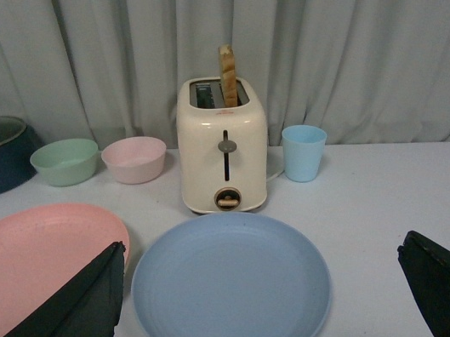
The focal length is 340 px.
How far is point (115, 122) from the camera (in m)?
0.673
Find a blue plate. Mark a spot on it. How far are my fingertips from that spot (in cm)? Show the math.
Where the fingertips would meet: at (248, 243), depth ~ 10.0 cm
Blue plate: at (231, 288), depth ~ 40.3 cm
Forward = object depth - fingertip depth = 40.3 - 10.0 = 30.3 cm
Right of the fingertips ~ 0.4 cm
Down from the fingertips ~ 12.1 cm
Total distance = sqrt(forward**2 + right**2 + down**2) = sqrt(30.3**2 + 0.4**2 + 12.1**2) = 32.6 cm
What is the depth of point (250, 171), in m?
0.488
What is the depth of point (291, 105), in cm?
66.1
